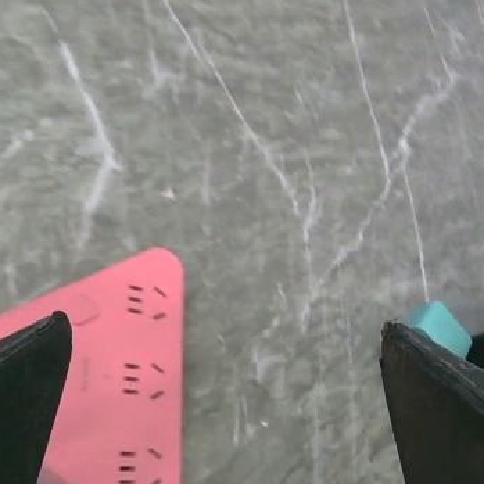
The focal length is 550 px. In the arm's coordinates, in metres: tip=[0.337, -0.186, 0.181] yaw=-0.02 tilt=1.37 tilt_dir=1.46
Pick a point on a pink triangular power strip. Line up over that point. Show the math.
Pink triangular power strip: at (113, 463)
Spot straight below the gripper: (116, 418)
Gap right in the image: about 0.001 m
Gap up in the image: about -0.020 m
Image right, in the arm's axes = (cos(yaw), sin(yaw)) = (cos(-0.02), sin(-0.02)) = (1.000, -0.020)
Image up, in the arm's axes = (-sin(yaw), cos(yaw)) = (0.020, 1.000)
Move = gap right * image right + gap up * image up = 0.001 * (1.000, -0.020) + (-0.020) * (0.020, 1.000) = (0.001, -0.020) m
Target = tip + move = (0.337, -0.186) + (0.001, -0.020) = (0.338, -0.206) m
Length of the move = sqrt(0.001^2 + (-0.020)^2) = 0.02002 m
Lined up to begin with (within 0.02 m)? 0.02002 >= 0.02, so no
